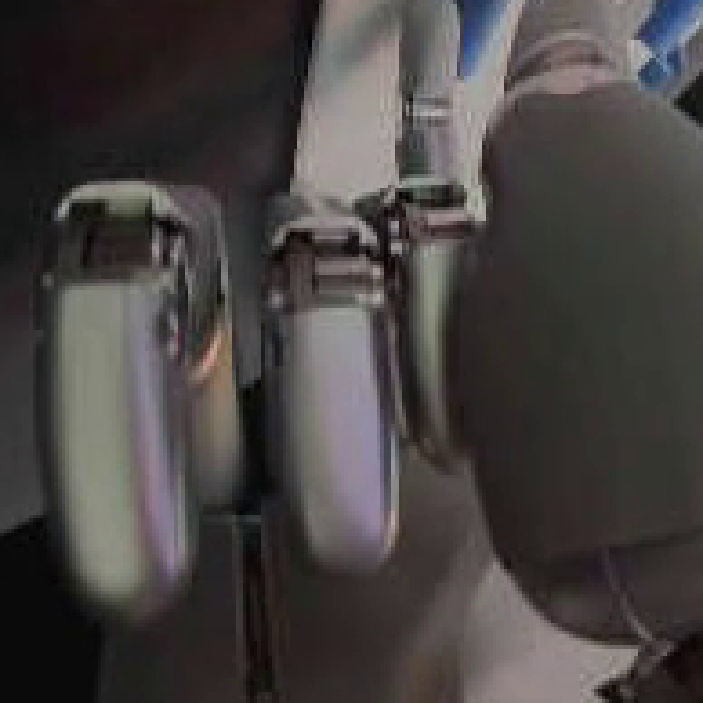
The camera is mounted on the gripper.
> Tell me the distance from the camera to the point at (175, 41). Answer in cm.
Estimated at 9.2 cm.
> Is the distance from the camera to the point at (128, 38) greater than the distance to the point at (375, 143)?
No
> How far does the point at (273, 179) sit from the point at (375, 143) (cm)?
Close to 3.8 cm.
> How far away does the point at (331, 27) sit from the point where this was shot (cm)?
Roughly 10.5 cm.
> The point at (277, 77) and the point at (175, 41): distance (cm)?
Straight line: 3.1 cm.
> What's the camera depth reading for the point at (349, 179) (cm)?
I'd say 18.2 cm.
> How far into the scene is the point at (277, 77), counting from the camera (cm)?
I'd say 11.6 cm.
